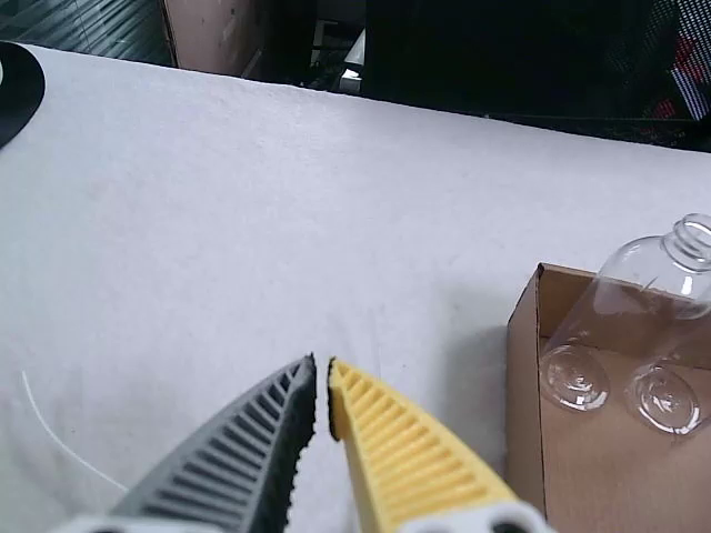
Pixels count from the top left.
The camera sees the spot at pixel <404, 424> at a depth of 10.3 cm.
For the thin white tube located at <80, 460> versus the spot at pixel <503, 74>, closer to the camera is the thin white tube located at <80, 460>.
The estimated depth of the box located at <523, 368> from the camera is 23.2 cm.
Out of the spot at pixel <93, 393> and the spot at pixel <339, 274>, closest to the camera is the spot at pixel <93, 393>.
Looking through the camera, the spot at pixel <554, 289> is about 25.4 cm away.
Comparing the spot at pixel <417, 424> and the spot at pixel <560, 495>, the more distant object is the spot at pixel <560, 495>.
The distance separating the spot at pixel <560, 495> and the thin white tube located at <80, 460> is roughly 20.9 cm.
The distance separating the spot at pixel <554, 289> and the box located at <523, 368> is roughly 4.8 cm.
